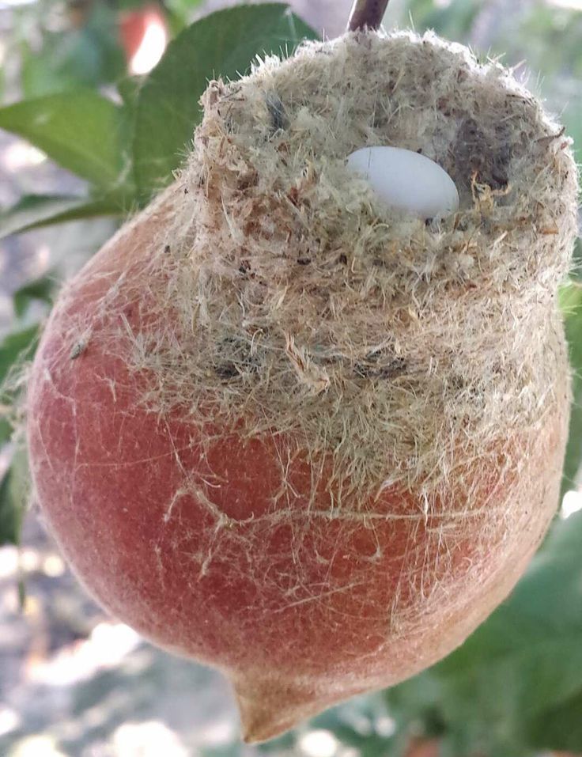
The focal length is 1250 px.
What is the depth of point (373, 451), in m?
0.141
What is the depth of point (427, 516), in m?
0.142
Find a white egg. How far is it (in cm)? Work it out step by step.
Pixel: (406, 180)
Edges: (352, 153), (458, 206)
Span in the image = √((458 - 352)² + (206 - 153)²) = 119 px
Physical span ≈ 1.2 cm
Distance from the camera = focal length × physical span / span in the image = 1250 × 1.2 / 119 = 12.6 cm
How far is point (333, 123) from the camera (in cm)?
14.2
